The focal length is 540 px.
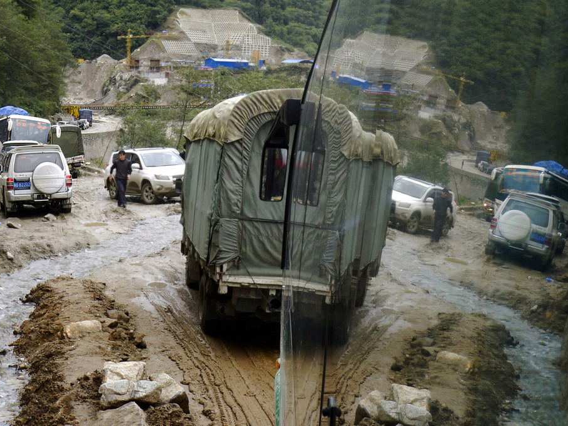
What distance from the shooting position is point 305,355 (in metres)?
1.91

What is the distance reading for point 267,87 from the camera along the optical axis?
39.5 meters

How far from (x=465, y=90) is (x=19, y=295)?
33.4ft

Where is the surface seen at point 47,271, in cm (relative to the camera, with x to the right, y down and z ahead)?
(-495, 122, 1132)

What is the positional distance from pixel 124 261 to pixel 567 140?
463 inches

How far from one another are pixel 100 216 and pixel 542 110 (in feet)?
55.9

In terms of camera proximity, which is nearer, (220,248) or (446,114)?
(446,114)

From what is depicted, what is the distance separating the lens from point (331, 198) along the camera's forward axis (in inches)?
64.1

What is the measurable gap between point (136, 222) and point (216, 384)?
1100 cm

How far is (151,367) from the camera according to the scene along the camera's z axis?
655 cm

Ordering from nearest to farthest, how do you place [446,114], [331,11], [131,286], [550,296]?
[550,296] < [446,114] < [331,11] < [131,286]

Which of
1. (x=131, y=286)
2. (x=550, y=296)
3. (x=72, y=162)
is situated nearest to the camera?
(x=550, y=296)

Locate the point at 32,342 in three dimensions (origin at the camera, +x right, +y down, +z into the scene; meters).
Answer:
(-3.44, 1.77, 7.39)

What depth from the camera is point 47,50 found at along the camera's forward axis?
2043 inches

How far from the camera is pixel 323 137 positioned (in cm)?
181

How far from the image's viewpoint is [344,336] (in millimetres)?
1497

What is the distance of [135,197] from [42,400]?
14963 mm

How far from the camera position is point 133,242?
14.0 meters

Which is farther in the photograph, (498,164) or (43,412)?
(43,412)

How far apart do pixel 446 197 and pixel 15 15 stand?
53930mm

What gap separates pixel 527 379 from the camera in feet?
3.28

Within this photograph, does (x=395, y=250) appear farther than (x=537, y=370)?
Yes

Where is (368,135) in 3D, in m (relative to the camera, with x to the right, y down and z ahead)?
(0.22, -0.20, 1.39)
